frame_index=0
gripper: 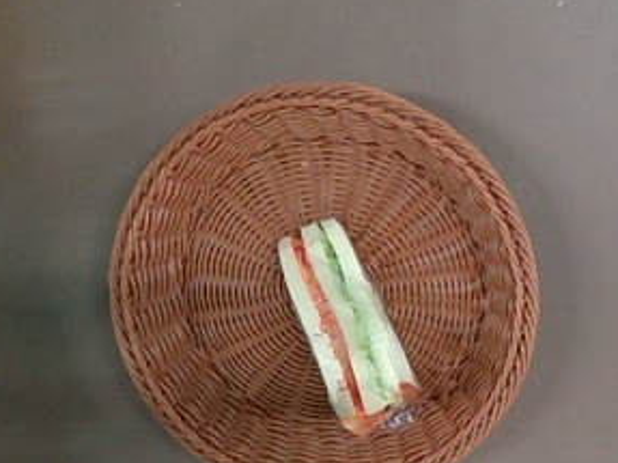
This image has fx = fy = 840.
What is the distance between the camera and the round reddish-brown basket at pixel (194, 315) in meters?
0.641 m.
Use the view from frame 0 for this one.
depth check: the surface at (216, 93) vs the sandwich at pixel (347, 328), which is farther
The surface at (216, 93).
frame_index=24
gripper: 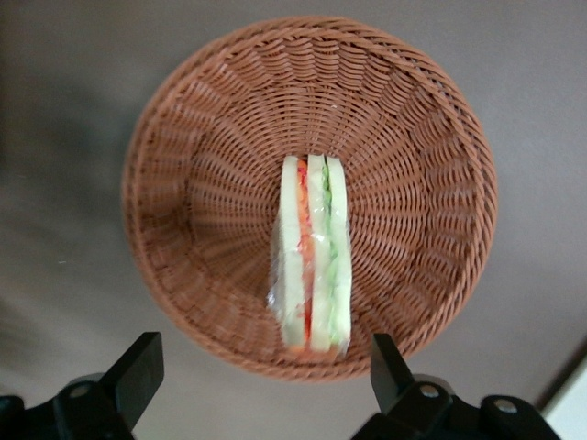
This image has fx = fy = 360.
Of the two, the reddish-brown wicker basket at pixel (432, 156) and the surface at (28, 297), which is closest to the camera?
The reddish-brown wicker basket at pixel (432, 156).
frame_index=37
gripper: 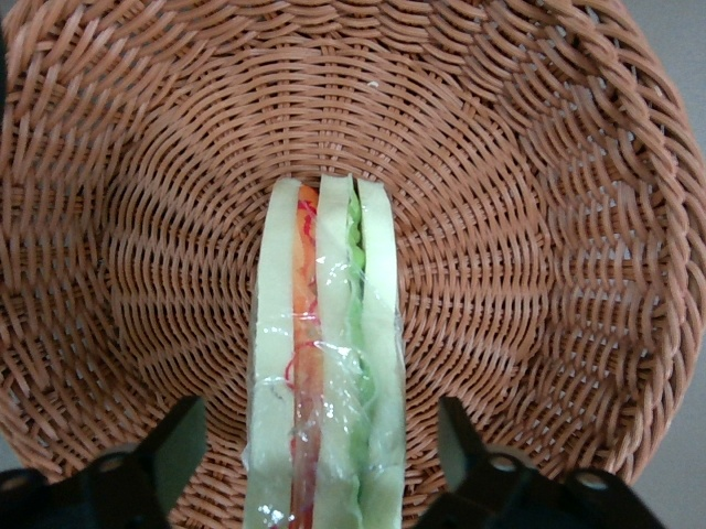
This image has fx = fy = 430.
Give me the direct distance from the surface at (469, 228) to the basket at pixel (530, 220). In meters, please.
0.027 m.
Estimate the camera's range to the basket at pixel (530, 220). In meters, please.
0.190 m.
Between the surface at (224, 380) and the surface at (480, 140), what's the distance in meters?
0.170 m.
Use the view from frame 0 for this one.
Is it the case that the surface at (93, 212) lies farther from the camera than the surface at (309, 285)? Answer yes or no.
Yes.
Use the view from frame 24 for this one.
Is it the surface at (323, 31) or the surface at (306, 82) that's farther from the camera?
The surface at (306, 82).
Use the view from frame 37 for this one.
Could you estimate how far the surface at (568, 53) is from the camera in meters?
0.143 m.
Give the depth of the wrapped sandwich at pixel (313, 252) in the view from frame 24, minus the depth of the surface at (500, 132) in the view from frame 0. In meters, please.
-0.335 m.
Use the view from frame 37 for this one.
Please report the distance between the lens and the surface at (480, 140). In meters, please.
0.186 m.
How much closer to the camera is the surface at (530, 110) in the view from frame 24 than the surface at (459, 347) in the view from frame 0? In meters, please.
0.307 m.
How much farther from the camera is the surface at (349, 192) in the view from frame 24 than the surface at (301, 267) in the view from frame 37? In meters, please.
0.156 m.
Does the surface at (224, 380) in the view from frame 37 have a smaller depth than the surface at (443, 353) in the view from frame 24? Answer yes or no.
Yes.
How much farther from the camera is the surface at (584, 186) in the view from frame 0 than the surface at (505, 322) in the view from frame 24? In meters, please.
0.235 m.
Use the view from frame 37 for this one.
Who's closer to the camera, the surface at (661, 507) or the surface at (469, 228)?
The surface at (469, 228).
